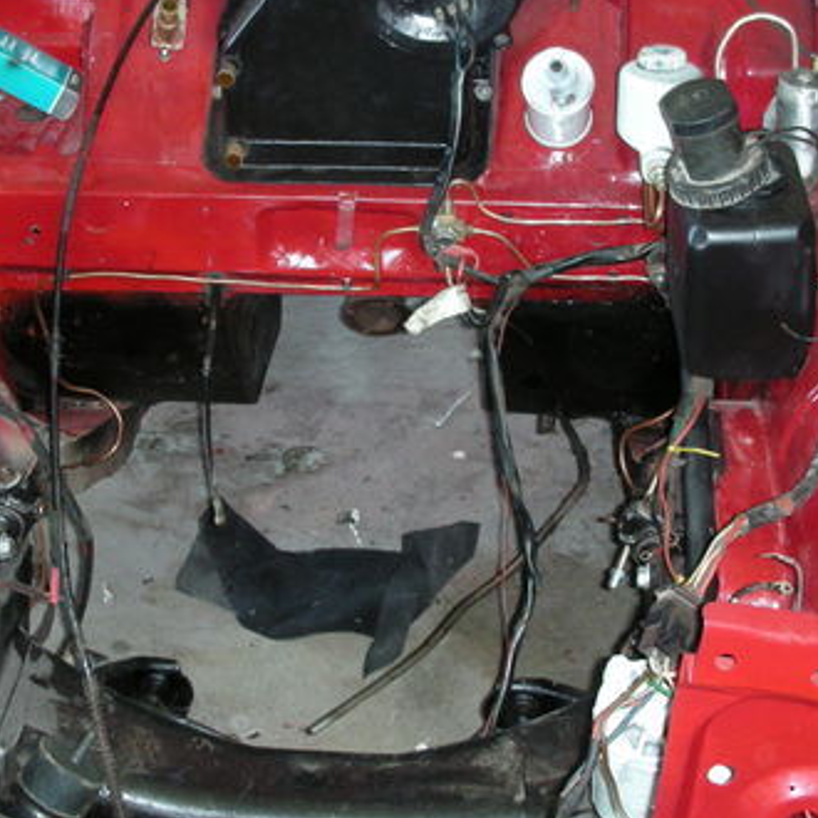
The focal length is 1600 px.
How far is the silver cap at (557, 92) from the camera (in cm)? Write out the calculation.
Edges: (557, 46), (557, 150)
Actual size ≈ 9.7 cm
Size in pixels = 150 - 46 = 104 px
Distance from the camera = focal length * actual size / size in pixels = 1600 * 9.7 / 104 = 149.2 cm
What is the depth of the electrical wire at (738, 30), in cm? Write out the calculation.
Edges: (712, 54), (802, 54)
Actual size ≈ 8.4 cm
Size in pixels = 802 - 712 = 90 px
Distance from the camera = focal length * actual size / size in pixels = 1600 * 8.4 / 90 = 149.3 cm
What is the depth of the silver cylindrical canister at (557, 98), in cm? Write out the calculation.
Edges: (557, 46), (557, 150)
Actual size ≈ 9.7 cm
Size in pixels = 150 - 46 = 104 px
Distance from the camera = focal length * actual size / size in pixels = 1600 * 9.7 / 104 = 149.2 cm
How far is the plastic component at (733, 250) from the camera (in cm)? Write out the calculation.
Edges: (760, 142), (760, 382)
Actual size ≈ 20.7 cm
Size in pixels = 382 - 142 = 240 px
Distance from the camera = focal length * actual size / size in pixels = 1600 * 20.7 / 240 = 138.0 cm
